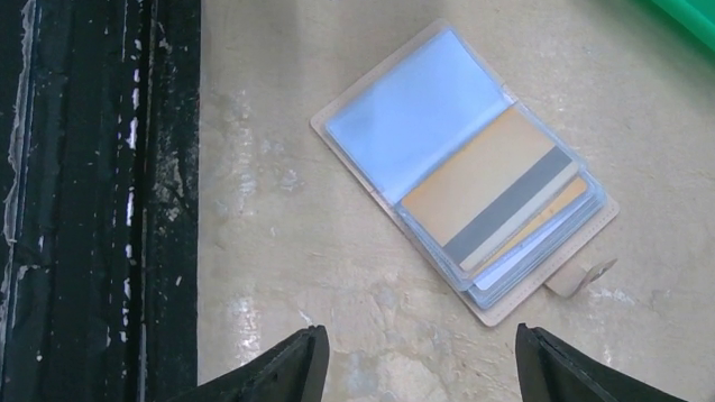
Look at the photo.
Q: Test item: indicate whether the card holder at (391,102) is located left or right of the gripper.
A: Left, as far as I can tell.
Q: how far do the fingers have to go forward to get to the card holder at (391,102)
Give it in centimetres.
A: 17.2 cm in the pointing direction.
